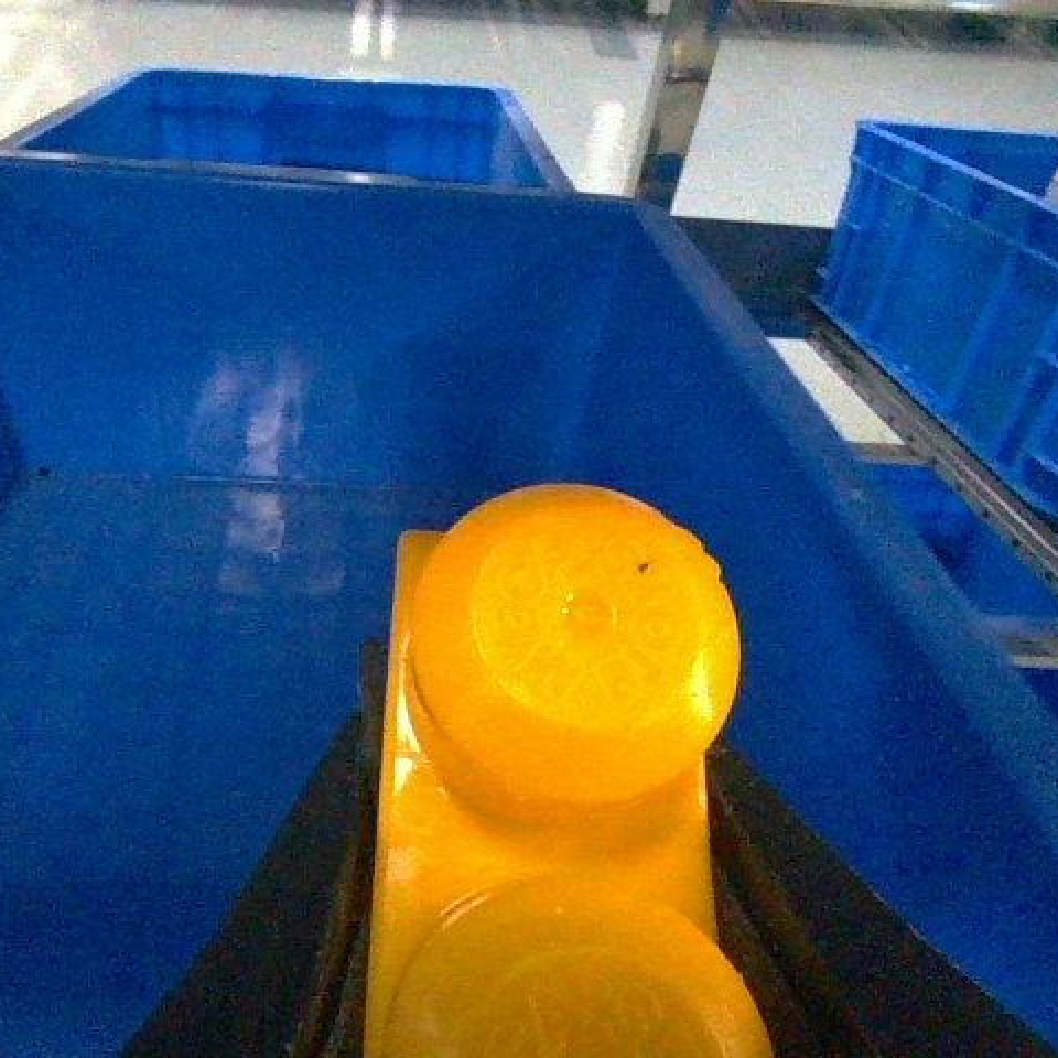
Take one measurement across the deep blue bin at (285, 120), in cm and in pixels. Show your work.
Physical size ≈ 33.5 cm
Opposite edges: (72, 105), (540, 140)
Size in the image = √((540 - 72)² + (140 - 105)²) = 469 px
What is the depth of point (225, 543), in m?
0.460
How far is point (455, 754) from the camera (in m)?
0.073
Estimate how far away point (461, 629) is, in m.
0.072
